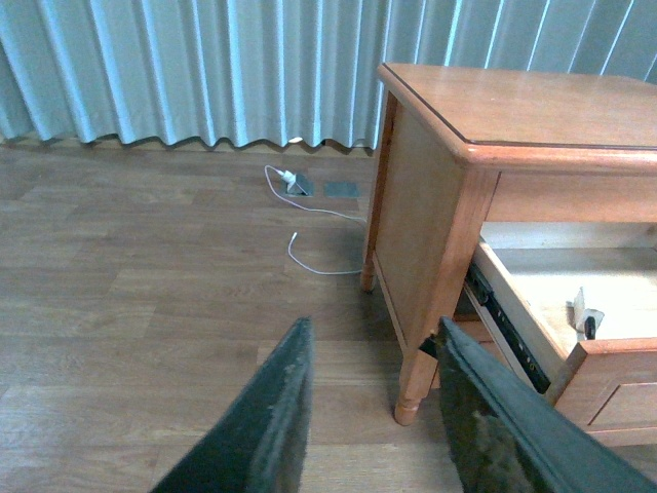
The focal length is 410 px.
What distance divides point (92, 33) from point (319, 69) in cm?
81.5

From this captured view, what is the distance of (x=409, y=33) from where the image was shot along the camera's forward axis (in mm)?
1496

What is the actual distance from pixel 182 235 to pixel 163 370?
49.8 centimetres

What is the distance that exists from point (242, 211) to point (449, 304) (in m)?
0.936

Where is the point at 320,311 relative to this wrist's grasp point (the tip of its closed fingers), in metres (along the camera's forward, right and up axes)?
(0.837, -0.027, -0.117)

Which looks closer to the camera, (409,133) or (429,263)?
(429,263)

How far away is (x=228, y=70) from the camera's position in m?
1.544

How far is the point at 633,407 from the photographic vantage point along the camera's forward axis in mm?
352

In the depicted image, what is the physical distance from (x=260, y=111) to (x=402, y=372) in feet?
4.458

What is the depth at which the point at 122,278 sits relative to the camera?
3.293 ft

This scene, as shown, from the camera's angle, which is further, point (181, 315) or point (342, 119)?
point (342, 119)

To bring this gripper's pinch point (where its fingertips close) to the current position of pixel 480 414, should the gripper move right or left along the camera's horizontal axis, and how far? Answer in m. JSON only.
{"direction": "right", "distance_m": 0.018}

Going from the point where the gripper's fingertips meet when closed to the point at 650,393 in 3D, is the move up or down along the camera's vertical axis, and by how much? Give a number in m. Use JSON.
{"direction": "down", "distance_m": 0.101}

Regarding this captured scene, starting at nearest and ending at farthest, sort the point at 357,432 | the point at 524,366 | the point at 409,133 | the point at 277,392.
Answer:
the point at 277,392 < the point at 524,366 < the point at 409,133 < the point at 357,432

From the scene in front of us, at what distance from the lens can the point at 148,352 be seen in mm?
817

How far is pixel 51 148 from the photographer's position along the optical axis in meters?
1.681

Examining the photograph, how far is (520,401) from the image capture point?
69 millimetres

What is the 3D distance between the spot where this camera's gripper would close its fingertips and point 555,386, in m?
0.310

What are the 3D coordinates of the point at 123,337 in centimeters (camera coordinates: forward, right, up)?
(84.8, -42.5, -17.6)

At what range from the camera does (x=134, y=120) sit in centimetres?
165.6

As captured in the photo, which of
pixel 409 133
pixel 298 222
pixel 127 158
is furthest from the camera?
pixel 127 158

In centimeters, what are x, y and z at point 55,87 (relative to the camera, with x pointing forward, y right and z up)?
(156.0, -104.7, 63.4)

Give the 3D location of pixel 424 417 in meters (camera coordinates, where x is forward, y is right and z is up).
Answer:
(0.715, 0.169, -0.289)

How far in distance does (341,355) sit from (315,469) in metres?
0.240

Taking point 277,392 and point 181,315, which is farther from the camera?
point 181,315

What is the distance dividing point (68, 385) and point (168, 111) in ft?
3.958

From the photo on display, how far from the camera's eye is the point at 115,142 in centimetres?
173.6
